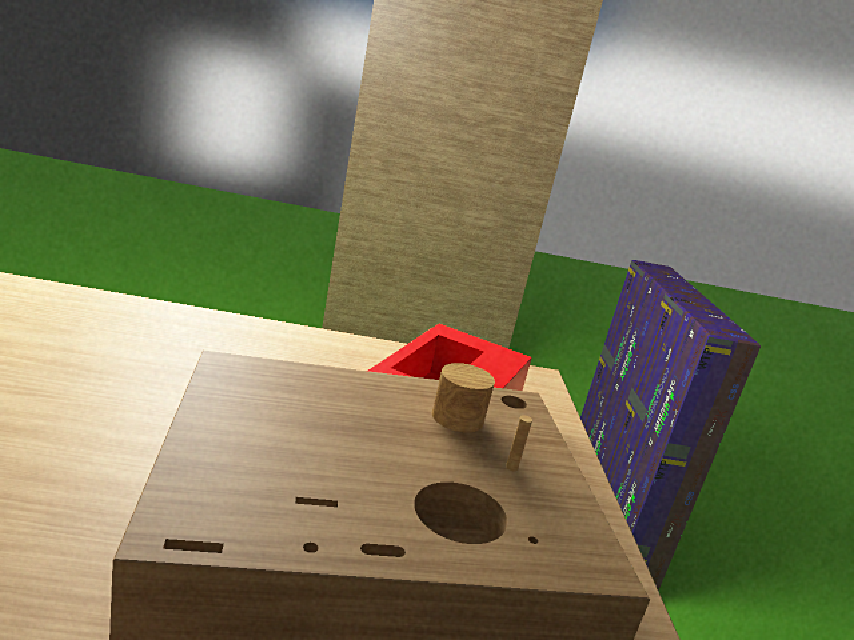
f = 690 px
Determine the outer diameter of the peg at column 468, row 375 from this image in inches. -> Approx. 1.1 inches
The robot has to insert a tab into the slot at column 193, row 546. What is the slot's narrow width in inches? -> Approx. 0.2 inches
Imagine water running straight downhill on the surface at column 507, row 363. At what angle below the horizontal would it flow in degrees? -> Approx. 0 deg
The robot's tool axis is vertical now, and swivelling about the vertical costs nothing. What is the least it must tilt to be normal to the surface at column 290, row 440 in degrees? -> Approx. 0 deg
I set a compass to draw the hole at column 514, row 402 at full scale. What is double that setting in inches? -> Approx. 0.6 inches
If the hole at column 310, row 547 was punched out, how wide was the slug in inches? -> Approx. 0.2 inches
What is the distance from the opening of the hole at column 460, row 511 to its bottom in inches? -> Approx. 0.8 inches
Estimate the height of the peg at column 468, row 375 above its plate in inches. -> Approx. 1.0 inches
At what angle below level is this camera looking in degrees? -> Approx. 21 deg
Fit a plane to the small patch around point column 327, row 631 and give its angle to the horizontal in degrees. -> Approx. 90 deg
